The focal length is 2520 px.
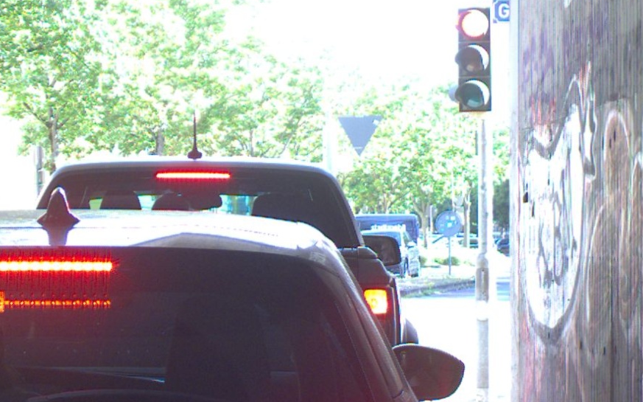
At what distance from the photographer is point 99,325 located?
15.6 ft

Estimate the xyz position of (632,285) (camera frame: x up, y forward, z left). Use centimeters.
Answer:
(-40, 1198, -147)

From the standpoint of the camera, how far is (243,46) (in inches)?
3069

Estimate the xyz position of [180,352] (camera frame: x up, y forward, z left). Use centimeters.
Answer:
(-28, 467, 26)

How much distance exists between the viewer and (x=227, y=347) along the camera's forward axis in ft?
15.5

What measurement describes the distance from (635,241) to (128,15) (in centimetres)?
4543

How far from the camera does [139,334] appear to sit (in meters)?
4.69

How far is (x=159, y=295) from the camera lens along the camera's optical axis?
15.4ft

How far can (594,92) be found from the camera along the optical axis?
521 inches

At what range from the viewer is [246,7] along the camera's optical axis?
76.2 m

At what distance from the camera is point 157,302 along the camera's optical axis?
484cm

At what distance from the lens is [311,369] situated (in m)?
4.68

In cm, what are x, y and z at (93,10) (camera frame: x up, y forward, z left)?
(418, 5597, 504)
